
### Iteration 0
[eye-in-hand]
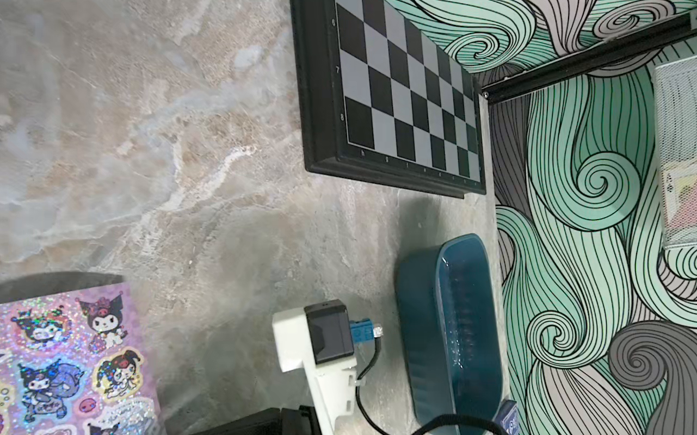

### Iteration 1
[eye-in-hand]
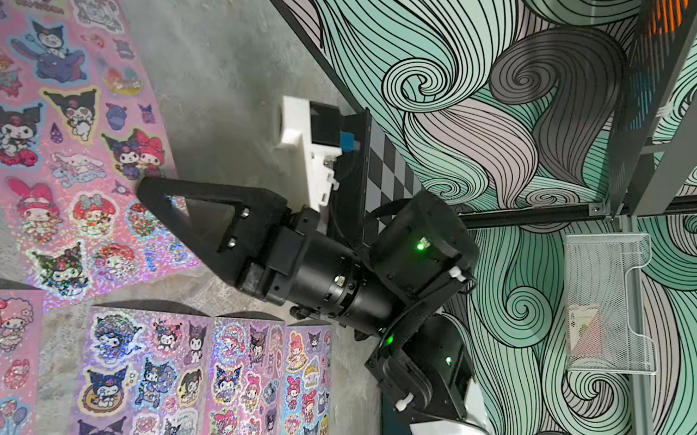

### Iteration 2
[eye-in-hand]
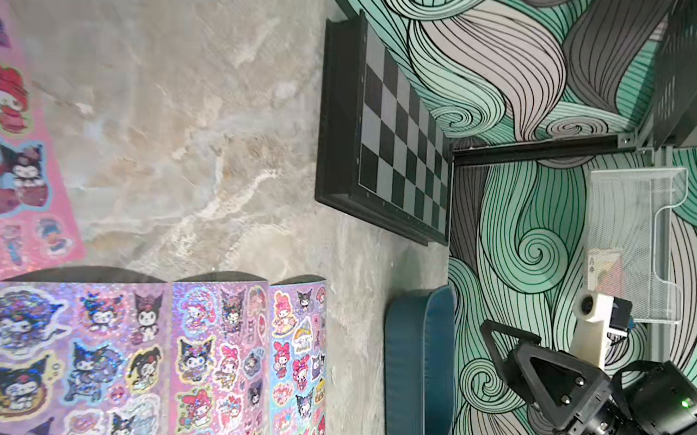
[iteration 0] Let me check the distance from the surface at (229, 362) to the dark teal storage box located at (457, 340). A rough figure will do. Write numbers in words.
Thirty-seven centimetres

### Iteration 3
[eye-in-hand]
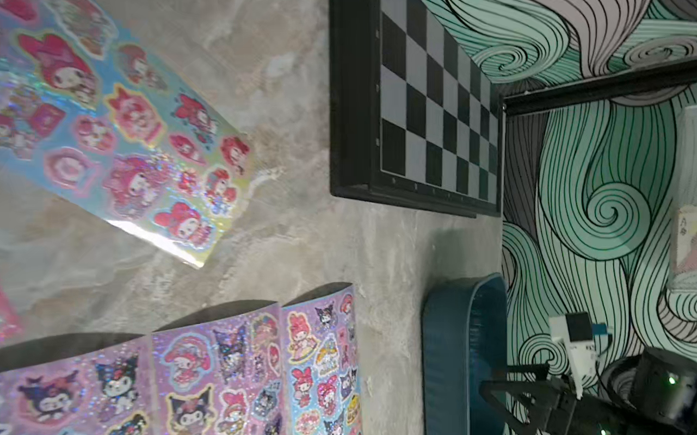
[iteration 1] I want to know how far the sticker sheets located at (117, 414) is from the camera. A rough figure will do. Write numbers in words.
Twenty-three centimetres
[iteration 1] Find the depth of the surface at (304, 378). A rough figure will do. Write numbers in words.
Thirty-eight centimetres
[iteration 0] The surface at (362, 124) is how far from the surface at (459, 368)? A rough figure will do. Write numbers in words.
Thirty-seven centimetres
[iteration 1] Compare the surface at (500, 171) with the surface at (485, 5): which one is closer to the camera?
The surface at (485, 5)
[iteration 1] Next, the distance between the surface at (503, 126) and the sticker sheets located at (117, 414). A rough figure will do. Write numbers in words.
Sixty-three centimetres
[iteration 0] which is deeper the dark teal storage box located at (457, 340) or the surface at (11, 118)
The dark teal storage box located at (457, 340)
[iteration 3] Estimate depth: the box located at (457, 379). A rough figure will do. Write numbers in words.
Forty centimetres
